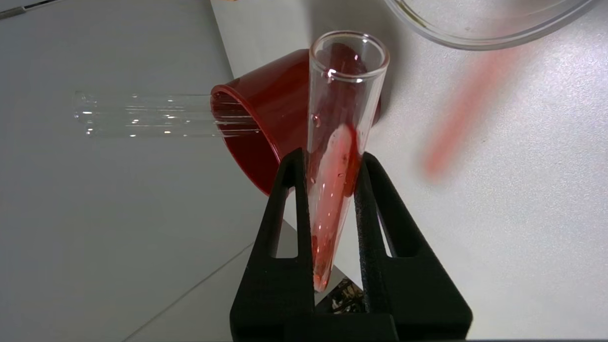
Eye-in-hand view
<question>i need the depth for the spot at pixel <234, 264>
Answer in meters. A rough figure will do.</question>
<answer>0.56 meters.</answer>
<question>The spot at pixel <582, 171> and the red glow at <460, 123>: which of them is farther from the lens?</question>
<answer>The red glow at <460, 123>.</answer>
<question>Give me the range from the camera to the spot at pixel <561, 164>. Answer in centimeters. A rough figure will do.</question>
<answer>15 centimeters.</answer>
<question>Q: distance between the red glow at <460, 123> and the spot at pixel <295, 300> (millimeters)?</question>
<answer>153 millimeters.</answer>
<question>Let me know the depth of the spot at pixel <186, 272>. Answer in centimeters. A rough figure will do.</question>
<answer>50 centimeters.</answer>
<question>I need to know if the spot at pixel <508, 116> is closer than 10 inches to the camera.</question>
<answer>Yes.</answer>
